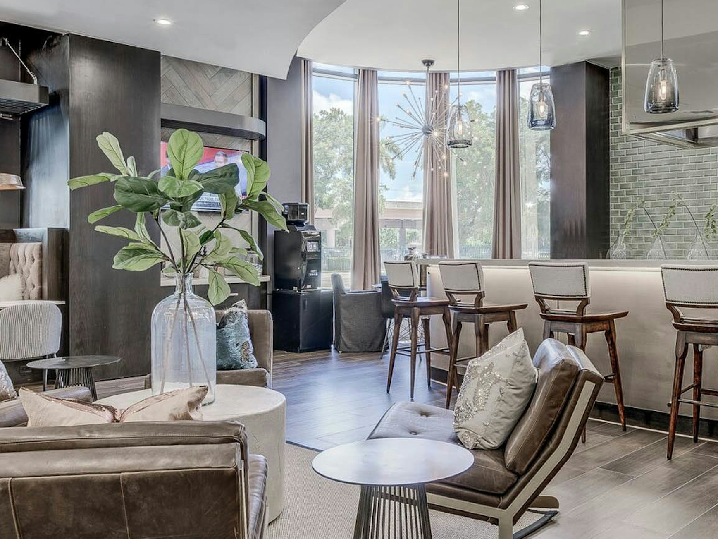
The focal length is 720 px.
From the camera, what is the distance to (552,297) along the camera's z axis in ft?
15.0

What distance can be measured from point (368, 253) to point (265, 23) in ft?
12.3

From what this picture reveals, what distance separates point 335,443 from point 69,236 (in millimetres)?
3398

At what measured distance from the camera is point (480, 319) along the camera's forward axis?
5.06 meters

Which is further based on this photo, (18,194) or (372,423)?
(18,194)

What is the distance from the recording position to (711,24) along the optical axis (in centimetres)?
435

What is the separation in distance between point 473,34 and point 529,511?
542 centimetres

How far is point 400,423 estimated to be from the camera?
2973 mm

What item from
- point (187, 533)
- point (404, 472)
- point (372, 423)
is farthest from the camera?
point (372, 423)

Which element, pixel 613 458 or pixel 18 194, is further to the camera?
pixel 18 194

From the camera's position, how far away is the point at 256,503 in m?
2.05

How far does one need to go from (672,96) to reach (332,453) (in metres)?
2.90

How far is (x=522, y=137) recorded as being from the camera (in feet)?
29.9

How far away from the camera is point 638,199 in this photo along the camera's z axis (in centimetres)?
788

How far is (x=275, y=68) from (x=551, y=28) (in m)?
2.77

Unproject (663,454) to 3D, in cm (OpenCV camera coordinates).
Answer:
(170, 103, 388)

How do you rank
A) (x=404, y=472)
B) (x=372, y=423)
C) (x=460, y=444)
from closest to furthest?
(x=404, y=472) < (x=460, y=444) < (x=372, y=423)

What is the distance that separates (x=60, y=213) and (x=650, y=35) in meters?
4.95

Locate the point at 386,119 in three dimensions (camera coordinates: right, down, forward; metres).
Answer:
(0.36, -1.82, 8.79)

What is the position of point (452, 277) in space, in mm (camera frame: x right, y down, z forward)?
(705, 59, 5330)

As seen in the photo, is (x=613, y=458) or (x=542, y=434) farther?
(x=613, y=458)

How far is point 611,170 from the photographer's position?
813 centimetres

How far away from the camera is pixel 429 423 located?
298cm
